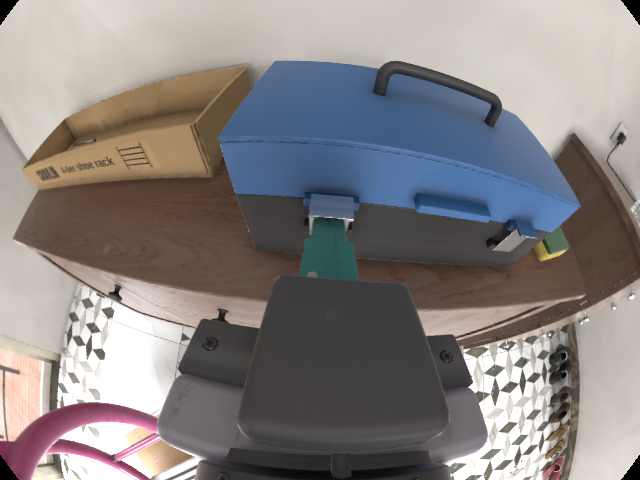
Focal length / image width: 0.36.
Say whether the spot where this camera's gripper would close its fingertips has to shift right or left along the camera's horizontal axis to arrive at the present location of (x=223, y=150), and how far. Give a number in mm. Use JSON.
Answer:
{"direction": "left", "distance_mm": 68}

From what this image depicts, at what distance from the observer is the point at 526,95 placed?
317mm

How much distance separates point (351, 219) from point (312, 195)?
32 millimetres

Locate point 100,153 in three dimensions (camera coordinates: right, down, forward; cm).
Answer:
(-36.3, -14.3, 24.2)

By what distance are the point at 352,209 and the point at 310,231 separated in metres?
0.05

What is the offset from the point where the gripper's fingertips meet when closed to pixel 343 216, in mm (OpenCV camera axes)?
(10, -5, -16)

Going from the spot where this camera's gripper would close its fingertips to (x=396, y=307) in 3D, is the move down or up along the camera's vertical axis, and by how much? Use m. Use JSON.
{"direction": "down", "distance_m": 0.024}

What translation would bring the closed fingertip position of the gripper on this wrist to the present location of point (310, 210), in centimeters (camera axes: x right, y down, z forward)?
(-1.2, -0.9, -1.5)

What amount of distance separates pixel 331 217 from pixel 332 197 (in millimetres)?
16

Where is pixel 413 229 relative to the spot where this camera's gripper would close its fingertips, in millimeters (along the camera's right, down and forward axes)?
(78, 1, 29)

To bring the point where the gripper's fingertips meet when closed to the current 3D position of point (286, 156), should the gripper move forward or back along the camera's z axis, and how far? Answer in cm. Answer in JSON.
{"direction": "back", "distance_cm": 3.1}

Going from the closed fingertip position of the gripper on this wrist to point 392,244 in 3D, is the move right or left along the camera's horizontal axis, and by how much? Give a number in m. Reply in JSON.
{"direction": "right", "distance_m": 0.066}

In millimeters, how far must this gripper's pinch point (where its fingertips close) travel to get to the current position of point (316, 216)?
19

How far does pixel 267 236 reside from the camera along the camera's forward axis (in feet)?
0.73

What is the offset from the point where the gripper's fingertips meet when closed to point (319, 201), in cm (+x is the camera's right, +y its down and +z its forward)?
(-0.6, -1.6, -1.2)

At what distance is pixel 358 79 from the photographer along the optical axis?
7.23 inches

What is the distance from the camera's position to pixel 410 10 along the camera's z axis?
0.25 m

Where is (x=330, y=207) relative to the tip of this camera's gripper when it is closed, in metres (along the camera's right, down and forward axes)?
(0.001, -0.011, -0.013)

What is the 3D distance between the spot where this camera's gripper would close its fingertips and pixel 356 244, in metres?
0.07

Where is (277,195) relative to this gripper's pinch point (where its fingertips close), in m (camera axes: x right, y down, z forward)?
(-0.038, -0.023, 0.002)
